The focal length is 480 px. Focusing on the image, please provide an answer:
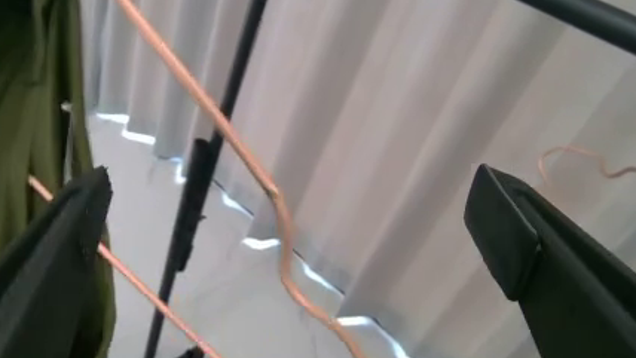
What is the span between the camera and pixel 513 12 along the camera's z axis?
1.089 metres

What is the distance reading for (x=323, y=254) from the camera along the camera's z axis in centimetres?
162.8

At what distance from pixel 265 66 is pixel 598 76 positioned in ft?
2.933

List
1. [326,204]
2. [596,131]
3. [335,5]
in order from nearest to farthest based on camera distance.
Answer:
[596,131] → [335,5] → [326,204]

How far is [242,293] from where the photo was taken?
1482 millimetres

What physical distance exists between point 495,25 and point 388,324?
0.921 m

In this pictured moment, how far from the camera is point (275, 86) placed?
1535mm

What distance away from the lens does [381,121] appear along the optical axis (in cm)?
137.0

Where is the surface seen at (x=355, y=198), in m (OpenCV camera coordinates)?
(0.111, 0.059, 1.495)

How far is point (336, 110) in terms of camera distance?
1448mm

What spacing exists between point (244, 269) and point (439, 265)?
1.998 ft

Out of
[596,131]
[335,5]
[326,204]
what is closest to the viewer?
[596,131]

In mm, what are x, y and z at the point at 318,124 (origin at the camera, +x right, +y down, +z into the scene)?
(-2, -168, 1476)

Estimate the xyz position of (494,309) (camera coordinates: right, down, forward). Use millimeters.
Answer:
(462, 347, 1325)

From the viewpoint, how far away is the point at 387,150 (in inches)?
54.65

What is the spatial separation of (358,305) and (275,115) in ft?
2.190

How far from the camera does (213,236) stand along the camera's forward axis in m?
1.633

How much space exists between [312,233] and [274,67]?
0.565 m

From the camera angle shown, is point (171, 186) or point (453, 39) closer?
point (453, 39)

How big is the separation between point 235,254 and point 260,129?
0.435 metres

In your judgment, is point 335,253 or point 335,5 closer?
point 335,5

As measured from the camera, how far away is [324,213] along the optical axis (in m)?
1.585

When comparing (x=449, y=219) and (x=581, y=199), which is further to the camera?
(x=449, y=219)
